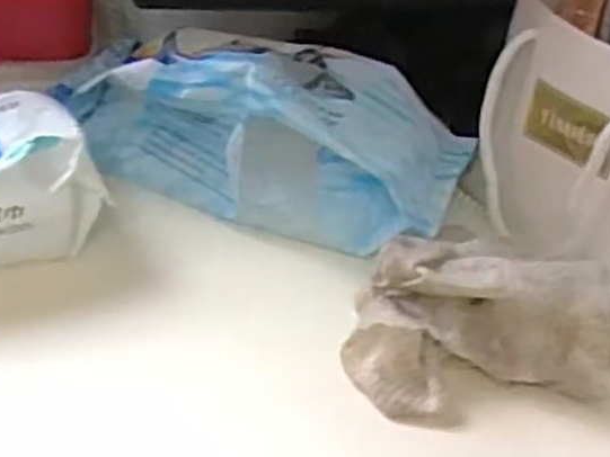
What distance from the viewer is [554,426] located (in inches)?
14.07

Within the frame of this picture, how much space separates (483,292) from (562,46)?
14.6 centimetres

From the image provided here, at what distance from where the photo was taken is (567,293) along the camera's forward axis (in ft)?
1.182

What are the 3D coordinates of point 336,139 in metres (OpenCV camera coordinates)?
(0.016, -0.045, 0.430)

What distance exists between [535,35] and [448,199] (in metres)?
0.099

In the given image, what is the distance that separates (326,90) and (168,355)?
0.172m

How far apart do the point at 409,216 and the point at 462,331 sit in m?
0.078

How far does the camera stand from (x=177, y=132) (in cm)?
48.1

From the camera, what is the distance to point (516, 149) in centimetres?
47.6

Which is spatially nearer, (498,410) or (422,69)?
(498,410)

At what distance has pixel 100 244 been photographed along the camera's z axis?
42.3cm

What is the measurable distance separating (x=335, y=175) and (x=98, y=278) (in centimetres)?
13.5

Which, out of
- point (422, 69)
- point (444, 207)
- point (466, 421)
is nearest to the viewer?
point (466, 421)

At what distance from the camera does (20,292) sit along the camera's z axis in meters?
0.388

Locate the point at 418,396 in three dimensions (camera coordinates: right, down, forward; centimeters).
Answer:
(4.7, 7.0, 35.5)

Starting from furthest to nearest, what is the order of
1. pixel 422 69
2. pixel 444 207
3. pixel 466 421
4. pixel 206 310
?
pixel 422 69 → pixel 444 207 → pixel 206 310 → pixel 466 421

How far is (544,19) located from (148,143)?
226 mm

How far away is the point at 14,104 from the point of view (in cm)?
44.3

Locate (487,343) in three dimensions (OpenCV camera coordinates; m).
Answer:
(0.080, 0.051, 0.376)

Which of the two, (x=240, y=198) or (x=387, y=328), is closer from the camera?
(x=387, y=328)

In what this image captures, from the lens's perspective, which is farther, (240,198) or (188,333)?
(240,198)

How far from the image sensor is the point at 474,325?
37.9 centimetres

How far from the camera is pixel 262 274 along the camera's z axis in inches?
16.43
